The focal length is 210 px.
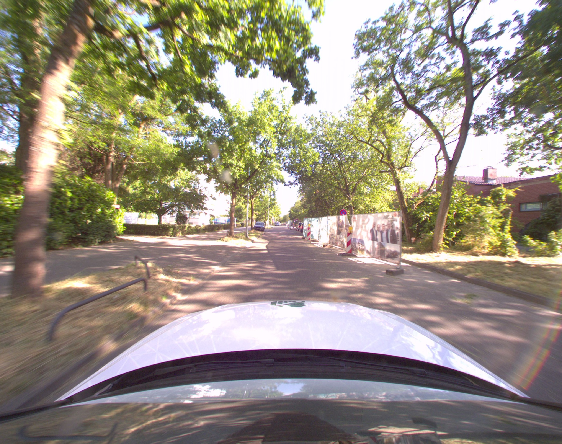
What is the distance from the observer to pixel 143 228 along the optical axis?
16565 millimetres

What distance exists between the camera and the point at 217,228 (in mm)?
29498

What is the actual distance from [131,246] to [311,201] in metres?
25.9

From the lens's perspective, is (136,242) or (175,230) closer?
(136,242)

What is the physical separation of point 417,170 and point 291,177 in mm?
12916

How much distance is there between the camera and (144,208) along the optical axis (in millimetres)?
23365

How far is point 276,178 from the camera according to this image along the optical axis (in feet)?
89.1

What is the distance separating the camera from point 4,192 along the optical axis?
6710 millimetres

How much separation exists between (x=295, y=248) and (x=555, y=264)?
10393 millimetres

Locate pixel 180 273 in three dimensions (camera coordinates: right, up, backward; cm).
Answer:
(-301, -150, -607)

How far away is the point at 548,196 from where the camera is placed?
1836cm

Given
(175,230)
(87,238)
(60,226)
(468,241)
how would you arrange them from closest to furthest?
(60,226), (87,238), (468,241), (175,230)

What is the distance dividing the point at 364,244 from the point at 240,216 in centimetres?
4545

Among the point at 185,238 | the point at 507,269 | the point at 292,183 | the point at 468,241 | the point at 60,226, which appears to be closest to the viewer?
the point at 507,269

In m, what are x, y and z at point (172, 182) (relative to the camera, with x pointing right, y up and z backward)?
(-12.59, 4.20, -23.58)

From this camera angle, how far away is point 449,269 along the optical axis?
685 cm

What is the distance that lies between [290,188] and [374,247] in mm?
14710

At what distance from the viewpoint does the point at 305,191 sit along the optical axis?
135 feet

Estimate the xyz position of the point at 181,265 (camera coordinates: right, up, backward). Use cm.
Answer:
(-350, -148, -711)

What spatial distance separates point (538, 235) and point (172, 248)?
2724 centimetres

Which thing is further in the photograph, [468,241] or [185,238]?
[185,238]

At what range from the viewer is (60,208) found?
8504 mm

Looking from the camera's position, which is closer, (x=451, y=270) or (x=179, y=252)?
(x=451, y=270)
